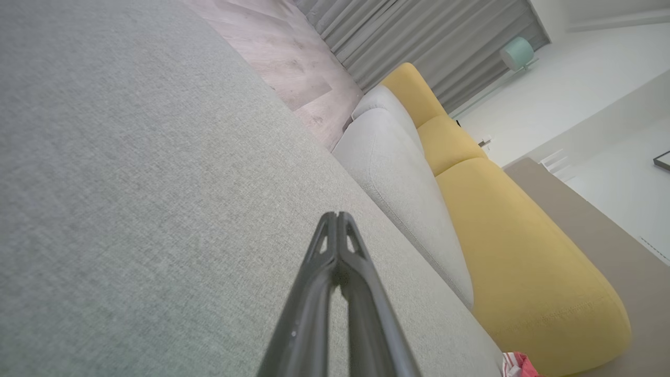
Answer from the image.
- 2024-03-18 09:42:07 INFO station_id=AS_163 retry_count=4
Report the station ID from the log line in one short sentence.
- The station ID is AS_163.
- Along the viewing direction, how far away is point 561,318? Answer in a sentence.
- I'd estimate 0.648 metres.
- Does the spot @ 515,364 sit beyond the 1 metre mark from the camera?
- No.
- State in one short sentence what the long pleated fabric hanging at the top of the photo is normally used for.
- It is a curtain, normally used to cover a window for privacy and to block light.
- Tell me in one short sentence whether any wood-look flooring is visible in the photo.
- Yes, some pale wood-look flooring is visible near the top.
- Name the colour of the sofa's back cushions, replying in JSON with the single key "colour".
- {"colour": "yellow"}
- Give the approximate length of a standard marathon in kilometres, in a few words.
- About 42.2 kilometres
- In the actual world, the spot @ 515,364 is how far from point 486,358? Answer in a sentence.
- They're about 0.079 metres apart.
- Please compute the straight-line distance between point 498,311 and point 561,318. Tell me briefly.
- Roughly 0.152 metres.
